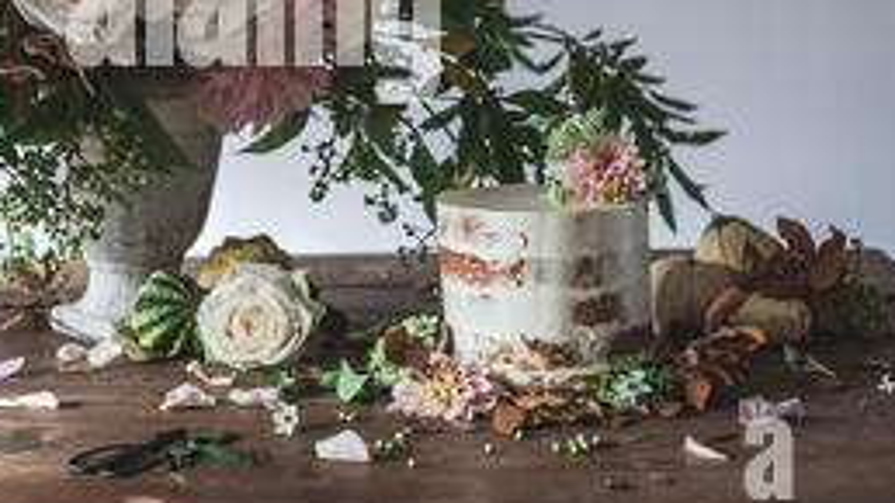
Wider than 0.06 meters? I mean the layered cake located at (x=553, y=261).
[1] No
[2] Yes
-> 2
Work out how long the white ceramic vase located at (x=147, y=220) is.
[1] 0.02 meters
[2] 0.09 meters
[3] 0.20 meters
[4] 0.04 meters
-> 3
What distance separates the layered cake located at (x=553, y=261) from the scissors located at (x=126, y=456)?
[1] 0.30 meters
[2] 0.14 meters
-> 1
